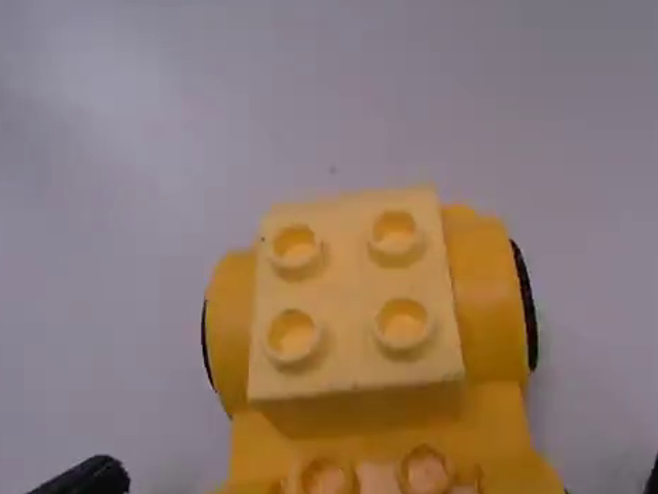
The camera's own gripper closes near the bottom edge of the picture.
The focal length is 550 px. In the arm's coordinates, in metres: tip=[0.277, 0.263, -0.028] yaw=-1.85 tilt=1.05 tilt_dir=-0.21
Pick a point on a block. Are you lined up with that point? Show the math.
Block: at (353, 315)
Where the gripper would land if it went straight down: (389, 486)
Error right in the picture ≈ -0.001 m
Error up in the picture ≈ 0.018 m
Picture right, in the arm's axes = (cos(yaw), sin(yaw)) = (cos(-1.85), sin(-1.85)) = (-0.276, -0.961)
Picture up, in the arm's axes = (-sin(yaw), cos(yaw)) = (0.961, -0.276)
Move = error right × picture right + error up × picture up = -0.001 × (-0.276, -0.961) + 0.018 × (0.961, -0.276) = (0.018, -0.004) m
Goal = tip + move = (0.277, 0.263) + (0.018, -0.004) = (0.295, 0.259) m
Length of the move = √(0.018² + (-0.004)²) = 0.018 m
Lined up (within 0.02 m)? 0.018 < 0.02, so yes
